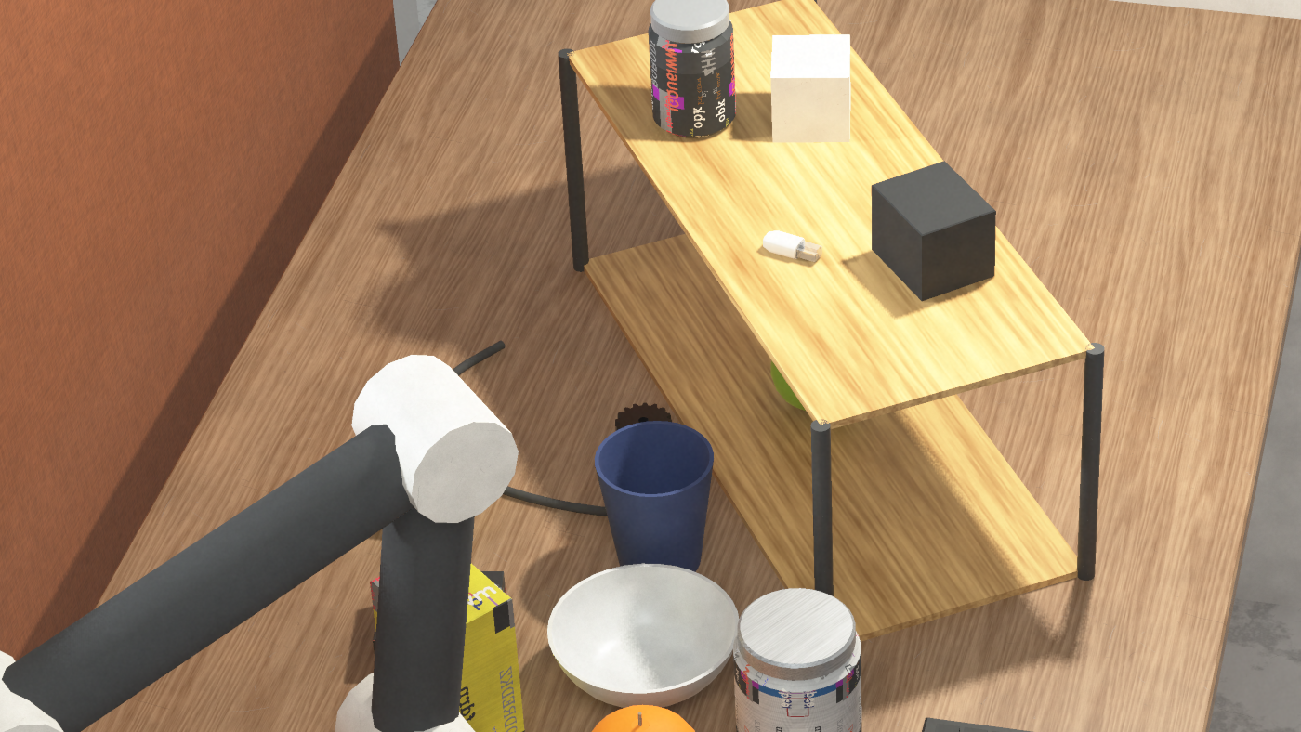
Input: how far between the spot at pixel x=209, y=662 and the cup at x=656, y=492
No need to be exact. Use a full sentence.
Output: The estimated distance from the cup at x=656, y=492 to the spot at pixel x=209, y=662 is 1 ft.
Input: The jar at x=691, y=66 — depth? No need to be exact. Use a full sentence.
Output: In this image, the depth of the jar at x=691, y=66 is roughly 9 ft.
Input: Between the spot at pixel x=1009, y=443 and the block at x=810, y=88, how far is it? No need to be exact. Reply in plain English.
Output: Straight-line distance, the block at x=810, y=88 to the spot at pixel x=1009, y=443: 1 ft.
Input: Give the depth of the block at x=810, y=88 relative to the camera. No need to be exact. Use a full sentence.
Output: The block at x=810, y=88 sits 9 ft from the camera.
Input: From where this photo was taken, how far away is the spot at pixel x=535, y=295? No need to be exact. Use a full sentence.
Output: The estimated depth of the spot at pixel x=535, y=295 from the camera is 9 ft.
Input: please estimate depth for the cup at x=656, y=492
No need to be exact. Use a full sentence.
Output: The camera sees the cup at x=656, y=492 at a depth of 8 ft.
